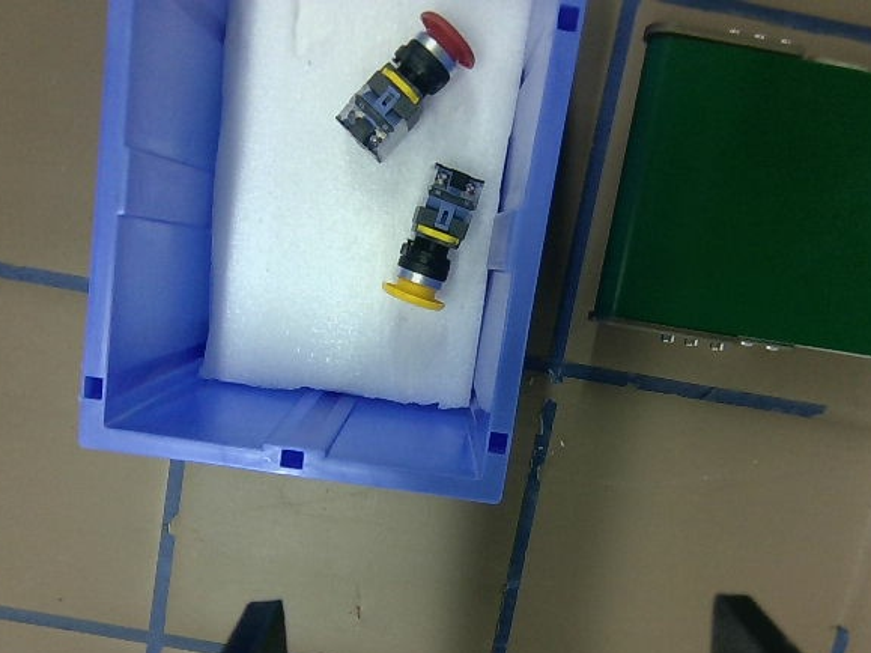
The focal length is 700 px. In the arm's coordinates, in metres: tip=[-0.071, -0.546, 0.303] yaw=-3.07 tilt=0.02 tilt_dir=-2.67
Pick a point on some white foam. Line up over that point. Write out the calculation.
White foam: at (312, 217)
Spot straight below the gripper: (454, 409)
Error right in the picture ≈ -0.083 m
Error up in the picture ≈ 0.119 m
Picture right, in the arm's axes = (cos(yaw), sin(yaw)) = (cos(-3.07), sin(-3.07)) = (-0.997, -0.072)
Picture up, in the arm's axes = (-sin(yaw), cos(yaw)) = (0.072, -0.997)
Move = error right × picture right + error up × picture up = -0.083 × (-0.997, -0.072) + 0.119 × (0.072, -0.997) = (0.091, -0.113) m
New position = tip + move = (-0.071, -0.546) + (0.091, -0.113) = (0.020, -0.659) m
Distance to move = √(0.091² + (-0.113)²) = 0.145 m
Lined up before the move (within 0.02 m)? 0.145 ≥ 0.02, so no
